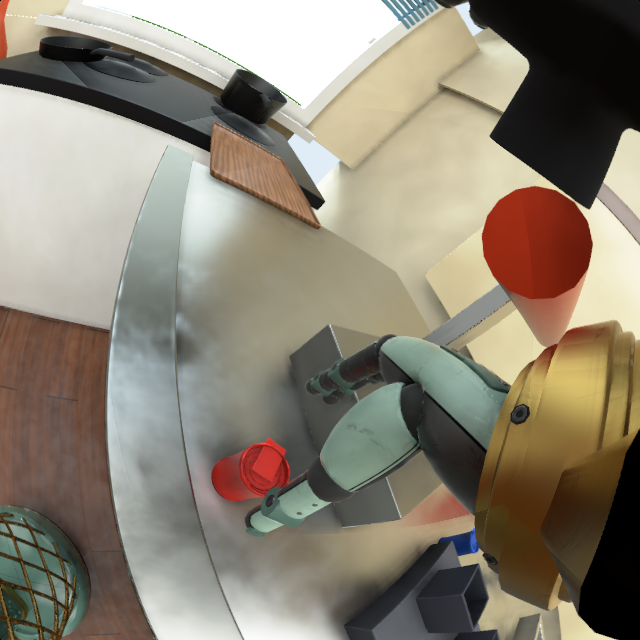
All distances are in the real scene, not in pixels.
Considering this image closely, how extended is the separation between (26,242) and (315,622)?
1.069m

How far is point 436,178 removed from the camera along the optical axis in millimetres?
1129

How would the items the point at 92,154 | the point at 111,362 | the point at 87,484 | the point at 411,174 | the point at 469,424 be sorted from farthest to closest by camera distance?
the point at 411,174 > the point at 87,484 > the point at 92,154 > the point at 111,362 > the point at 469,424

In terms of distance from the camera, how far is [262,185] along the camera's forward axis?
18.95 inches

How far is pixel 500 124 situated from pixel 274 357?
242 millimetres

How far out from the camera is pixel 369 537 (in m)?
0.189

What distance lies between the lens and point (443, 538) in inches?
9.31

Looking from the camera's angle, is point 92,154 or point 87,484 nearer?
point 92,154

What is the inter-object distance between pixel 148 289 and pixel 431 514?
38.9 centimetres

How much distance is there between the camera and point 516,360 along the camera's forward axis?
2.410 feet

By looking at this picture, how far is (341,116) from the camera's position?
122.6cm

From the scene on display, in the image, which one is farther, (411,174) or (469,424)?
(411,174)

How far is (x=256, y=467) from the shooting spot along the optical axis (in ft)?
0.427

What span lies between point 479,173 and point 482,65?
2.754ft

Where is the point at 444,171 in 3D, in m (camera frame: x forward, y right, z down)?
(1.100, 0.609, -0.727)

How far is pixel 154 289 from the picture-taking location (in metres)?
0.186

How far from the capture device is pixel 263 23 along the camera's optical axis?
0.669 metres

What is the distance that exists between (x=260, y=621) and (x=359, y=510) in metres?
0.115

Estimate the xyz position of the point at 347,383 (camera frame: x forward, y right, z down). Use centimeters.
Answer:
(14.6, 1.5, 3.5)

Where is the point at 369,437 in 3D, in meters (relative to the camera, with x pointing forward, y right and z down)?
(0.072, 0.014, 0.033)

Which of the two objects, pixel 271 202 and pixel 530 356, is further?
pixel 530 356

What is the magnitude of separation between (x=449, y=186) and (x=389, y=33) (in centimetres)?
90.3

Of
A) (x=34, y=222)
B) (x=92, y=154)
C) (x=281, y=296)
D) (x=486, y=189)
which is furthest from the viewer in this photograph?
(x=486, y=189)
